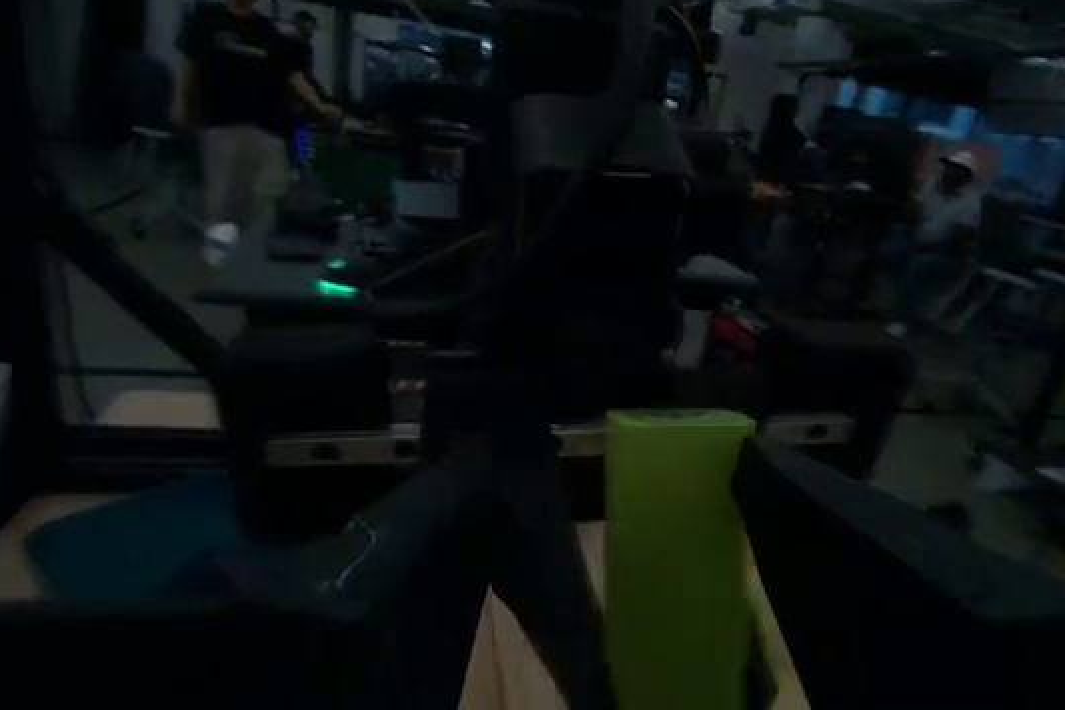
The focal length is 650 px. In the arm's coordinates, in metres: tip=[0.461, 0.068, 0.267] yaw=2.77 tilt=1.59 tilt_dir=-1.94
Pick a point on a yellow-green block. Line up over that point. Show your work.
Yellow-green block: pixel (678, 557)
Going straight down, the gripper lands at: (597, 613)
Error right in the picture ≈ 0.010 m
Error up in the picture ≈ -0.008 m, after correcting for the viewing angle (in raw pixels, the point is above the landing spot)
Picture right, in the arm's axes = (cos(yaw), sin(yaw)) = (cos(2.77), sin(2.77)) = (-0.932, 0.363)
Picture up, in the arm's axes = (-sin(yaw), cos(yaw)) = (-0.363, -0.932)
Move = error right × picture right + error up × picture up = 0.010 × (-0.932, 0.363) + (-0.008) × (-0.363, -0.932) = (-0.006, 0.011) m
Target = tip + move = (0.461, 0.068) + (-0.006, 0.011) = (0.455, 0.079) m
Distance to move = √((-0.006)² + 0.011²) = 0.013 m
Lined up before the move (within 0.02 m)? 0.013 < 0.02, so yes
